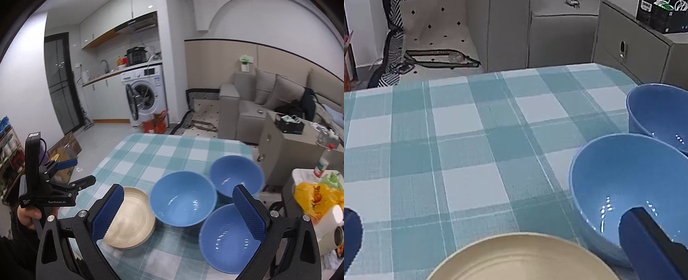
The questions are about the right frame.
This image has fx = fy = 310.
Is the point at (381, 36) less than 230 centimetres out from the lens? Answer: Yes.
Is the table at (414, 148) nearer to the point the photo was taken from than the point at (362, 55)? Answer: Yes.
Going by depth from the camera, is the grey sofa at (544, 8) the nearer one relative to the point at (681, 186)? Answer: No.
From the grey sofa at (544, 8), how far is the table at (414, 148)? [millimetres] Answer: 1073
